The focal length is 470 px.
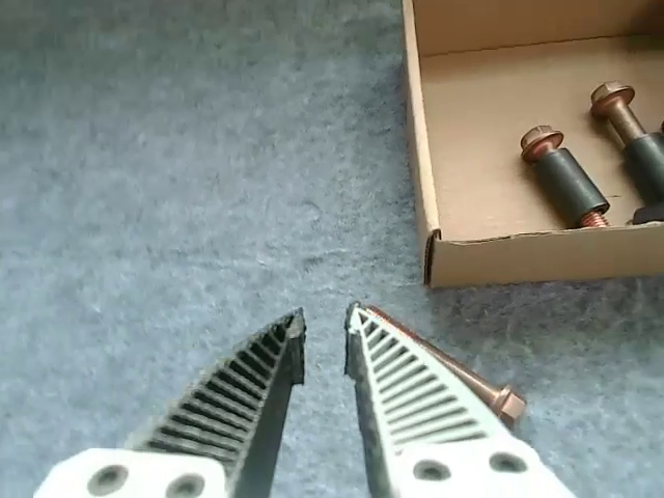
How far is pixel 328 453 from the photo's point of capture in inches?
7.61

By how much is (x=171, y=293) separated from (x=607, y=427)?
20.3 cm

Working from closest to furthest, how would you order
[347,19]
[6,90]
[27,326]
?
[27,326], [347,19], [6,90]

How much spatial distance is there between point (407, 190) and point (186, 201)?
0.408 ft

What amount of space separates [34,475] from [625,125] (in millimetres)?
321

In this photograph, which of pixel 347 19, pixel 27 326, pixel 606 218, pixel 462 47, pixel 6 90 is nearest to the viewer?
pixel 606 218

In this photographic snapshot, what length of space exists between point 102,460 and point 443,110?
9.47 inches

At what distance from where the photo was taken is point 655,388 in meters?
0.184

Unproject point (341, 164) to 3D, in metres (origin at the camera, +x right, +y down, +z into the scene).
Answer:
(0.005, -0.047, 0.261)

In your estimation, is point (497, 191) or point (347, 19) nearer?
point (497, 191)

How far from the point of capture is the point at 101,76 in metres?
0.330

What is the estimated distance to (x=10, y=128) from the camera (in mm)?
322

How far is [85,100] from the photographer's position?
0.322m

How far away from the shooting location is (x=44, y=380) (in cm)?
23.1

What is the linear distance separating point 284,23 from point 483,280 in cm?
22.8

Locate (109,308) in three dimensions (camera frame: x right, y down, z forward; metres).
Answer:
(-0.115, 0.031, 0.244)

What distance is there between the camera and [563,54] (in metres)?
0.269

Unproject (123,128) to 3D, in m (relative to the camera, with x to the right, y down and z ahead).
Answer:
(-0.134, -0.078, 0.303)

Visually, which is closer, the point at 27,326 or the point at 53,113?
the point at 27,326

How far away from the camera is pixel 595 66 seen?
0.857ft

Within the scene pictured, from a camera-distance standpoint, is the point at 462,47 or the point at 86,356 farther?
the point at 462,47

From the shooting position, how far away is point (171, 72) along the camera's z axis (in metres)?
0.320

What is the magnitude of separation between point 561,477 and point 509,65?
0.702ft
